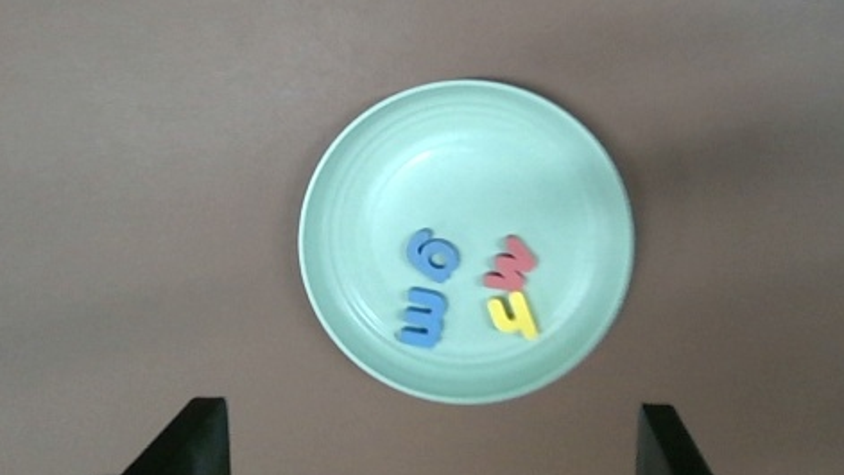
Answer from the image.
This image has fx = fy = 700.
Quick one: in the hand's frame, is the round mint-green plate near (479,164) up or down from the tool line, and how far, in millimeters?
47 mm up
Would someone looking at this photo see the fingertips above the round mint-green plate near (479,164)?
no
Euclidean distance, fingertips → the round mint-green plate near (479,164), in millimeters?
270 mm
